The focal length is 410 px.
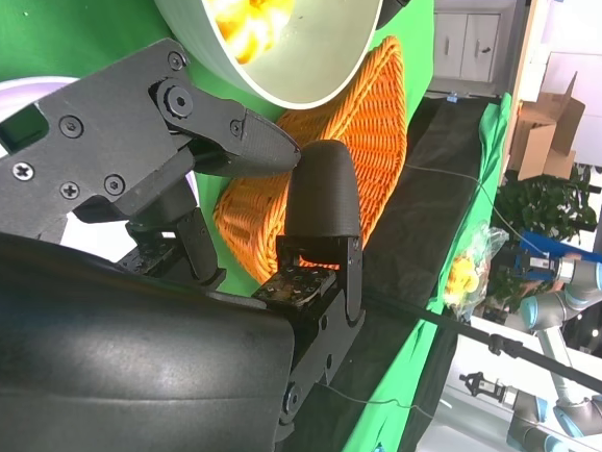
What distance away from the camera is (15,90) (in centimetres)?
19.1

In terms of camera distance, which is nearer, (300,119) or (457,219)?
(300,119)

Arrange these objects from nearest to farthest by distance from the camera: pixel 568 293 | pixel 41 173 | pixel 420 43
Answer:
pixel 41 173
pixel 420 43
pixel 568 293

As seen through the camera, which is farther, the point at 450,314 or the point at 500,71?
the point at 500,71

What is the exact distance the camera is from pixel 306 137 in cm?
35.6

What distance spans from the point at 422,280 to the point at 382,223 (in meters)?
0.203

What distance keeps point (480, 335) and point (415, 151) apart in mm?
615

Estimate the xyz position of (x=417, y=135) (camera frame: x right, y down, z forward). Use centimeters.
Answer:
(36.9, -28.7, 128.7)

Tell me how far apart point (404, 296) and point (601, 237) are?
507.3 cm

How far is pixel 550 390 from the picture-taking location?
1454 millimetres

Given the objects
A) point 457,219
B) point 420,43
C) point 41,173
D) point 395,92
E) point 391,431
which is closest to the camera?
point 41,173

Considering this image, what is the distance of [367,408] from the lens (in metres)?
0.840

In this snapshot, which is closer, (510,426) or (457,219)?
(457,219)

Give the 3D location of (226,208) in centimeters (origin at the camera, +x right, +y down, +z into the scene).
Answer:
(-6.5, -1.5, 35.7)

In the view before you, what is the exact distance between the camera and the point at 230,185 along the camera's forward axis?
368mm

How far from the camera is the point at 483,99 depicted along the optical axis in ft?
4.375

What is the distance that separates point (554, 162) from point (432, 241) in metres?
1.990

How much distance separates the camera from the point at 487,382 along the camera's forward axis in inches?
54.85

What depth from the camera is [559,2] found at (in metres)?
2.048

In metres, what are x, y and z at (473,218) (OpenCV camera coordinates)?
(0.493, -0.023, 1.155)

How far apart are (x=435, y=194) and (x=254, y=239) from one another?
3.098 ft

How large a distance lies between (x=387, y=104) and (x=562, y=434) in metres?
1.565

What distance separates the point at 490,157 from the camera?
1.216m
